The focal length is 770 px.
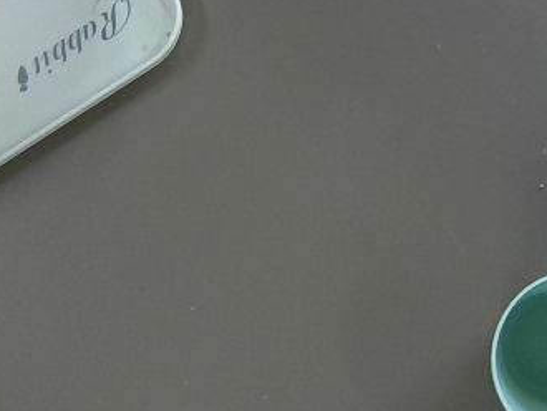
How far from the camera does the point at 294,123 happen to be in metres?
0.458

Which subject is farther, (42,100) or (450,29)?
(42,100)

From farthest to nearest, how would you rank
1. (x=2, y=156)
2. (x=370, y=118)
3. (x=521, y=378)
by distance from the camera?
1. (x=2, y=156)
2. (x=370, y=118)
3. (x=521, y=378)

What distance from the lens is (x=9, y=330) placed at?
0.478 metres

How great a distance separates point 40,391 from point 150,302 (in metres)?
0.081

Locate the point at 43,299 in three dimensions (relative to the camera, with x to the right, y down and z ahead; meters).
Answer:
(-0.134, 0.055, 0.476)

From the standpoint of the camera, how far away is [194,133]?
46.9 centimetres

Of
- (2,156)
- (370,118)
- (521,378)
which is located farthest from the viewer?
(2,156)

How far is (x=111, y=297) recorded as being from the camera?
1.535 feet

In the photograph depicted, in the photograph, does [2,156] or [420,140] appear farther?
[2,156]

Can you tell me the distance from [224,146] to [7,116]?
0.444 feet

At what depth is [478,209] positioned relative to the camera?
0.431 metres

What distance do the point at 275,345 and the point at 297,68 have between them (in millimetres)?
163

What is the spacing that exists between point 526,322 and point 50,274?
0.278 metres

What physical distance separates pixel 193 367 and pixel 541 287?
7.87 inches

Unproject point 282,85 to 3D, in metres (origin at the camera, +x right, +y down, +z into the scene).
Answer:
(0.005, -0.072, 0.462)

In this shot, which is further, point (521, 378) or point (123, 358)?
point (123, 358)

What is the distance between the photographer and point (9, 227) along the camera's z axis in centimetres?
48.5

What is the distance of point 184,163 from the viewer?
46.8 centimetres

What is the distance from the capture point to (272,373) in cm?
44.4

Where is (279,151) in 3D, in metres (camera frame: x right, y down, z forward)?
(0.004, -0.032, 0.458)

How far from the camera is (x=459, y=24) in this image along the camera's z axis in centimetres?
44.5

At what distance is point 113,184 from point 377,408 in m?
0.202
